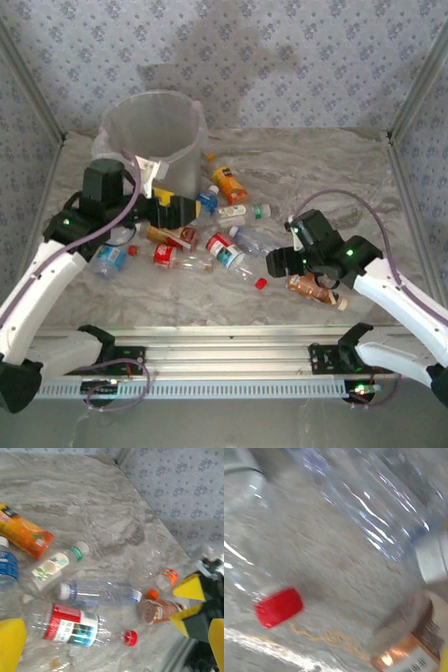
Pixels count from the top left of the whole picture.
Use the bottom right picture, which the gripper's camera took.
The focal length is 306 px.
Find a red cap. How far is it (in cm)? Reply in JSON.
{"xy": [278, 605], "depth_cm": 19.6}
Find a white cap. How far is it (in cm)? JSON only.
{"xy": [436, 557], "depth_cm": 18.4}
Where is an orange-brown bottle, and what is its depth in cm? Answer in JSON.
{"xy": [417, 655], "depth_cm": 15.5}
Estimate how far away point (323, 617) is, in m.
0.234
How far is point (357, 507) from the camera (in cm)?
20.4
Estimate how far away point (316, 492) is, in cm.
23.8
